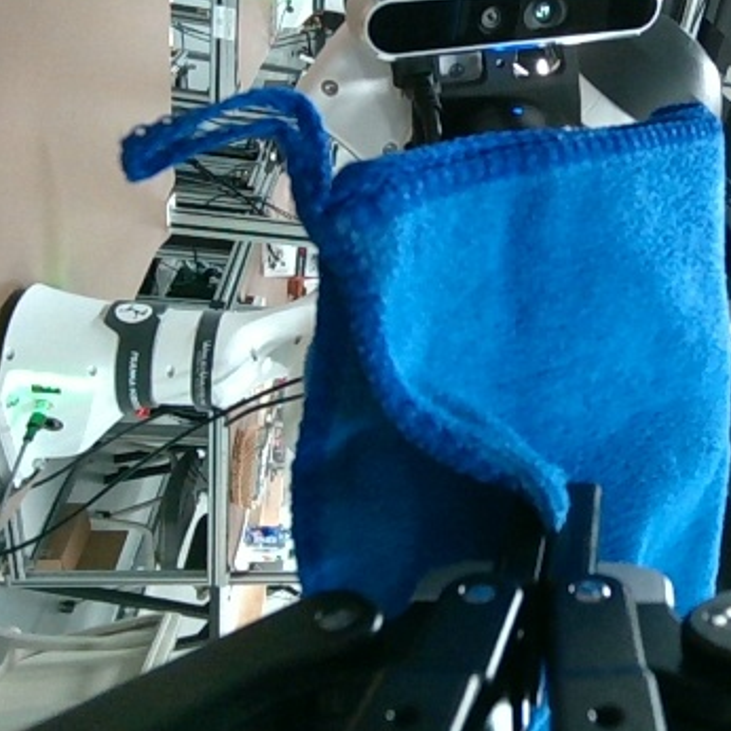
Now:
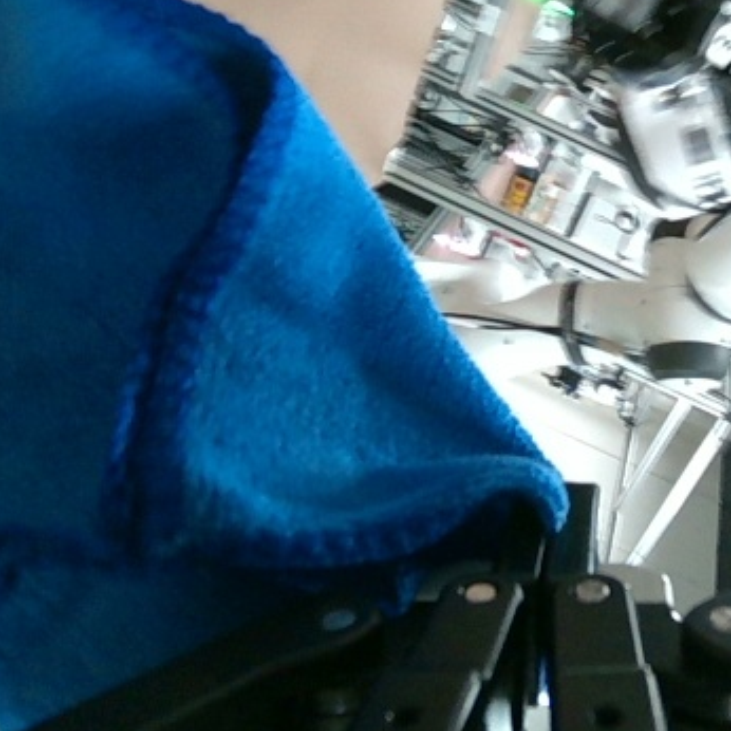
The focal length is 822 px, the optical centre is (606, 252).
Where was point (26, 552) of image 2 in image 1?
moved
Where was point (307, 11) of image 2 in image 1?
[7, 76]
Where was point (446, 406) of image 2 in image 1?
moved
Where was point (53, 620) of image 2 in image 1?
moved
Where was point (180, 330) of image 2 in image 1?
moved
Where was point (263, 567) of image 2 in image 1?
moved
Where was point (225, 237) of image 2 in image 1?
moved
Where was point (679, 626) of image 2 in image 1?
on the gripper
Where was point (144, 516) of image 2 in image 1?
moved
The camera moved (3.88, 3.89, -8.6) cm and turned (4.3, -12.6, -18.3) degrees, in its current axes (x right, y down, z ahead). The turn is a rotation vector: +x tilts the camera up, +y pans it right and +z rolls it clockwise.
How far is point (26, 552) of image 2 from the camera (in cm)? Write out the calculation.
Same point in image 1: it moved, so can't triangulate
Depth by eye ~ 12.3 cm
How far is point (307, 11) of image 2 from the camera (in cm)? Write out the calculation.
Same point in image 1: (7, 76)
Lens distortion: too large to triangulate
Depth by eye ~ 103.0 cm
